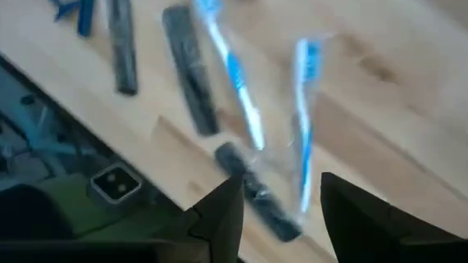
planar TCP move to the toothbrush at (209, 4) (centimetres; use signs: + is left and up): (5.4, 8.3)
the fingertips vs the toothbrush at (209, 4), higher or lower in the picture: lower
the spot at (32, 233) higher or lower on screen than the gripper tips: lower
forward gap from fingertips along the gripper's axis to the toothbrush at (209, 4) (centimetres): 15.4
